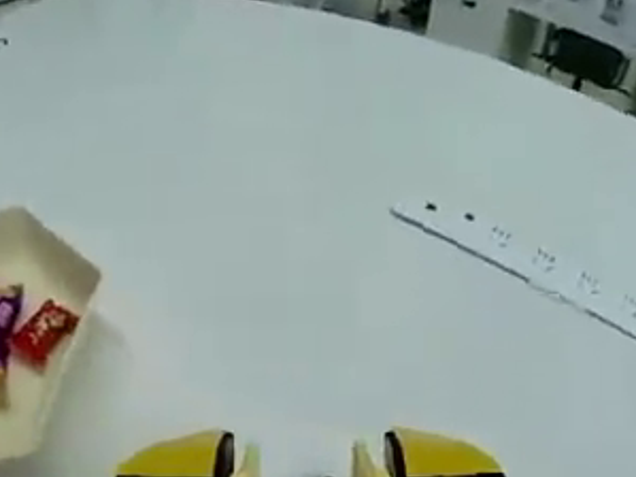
the spot at 141,390 observed depth:
21.9 centimeters
the spot at 147,214 observed depth:
33.7 centimeters
the spot at 541,262 observed depth:
32.8 centimeters
the spot at 579,429 observed depth:
21.4 centimeters
the spot at 198,252 observed depth:
30.8 centimeters
the spot at 460,369 observed depth:
24.8 centimeters
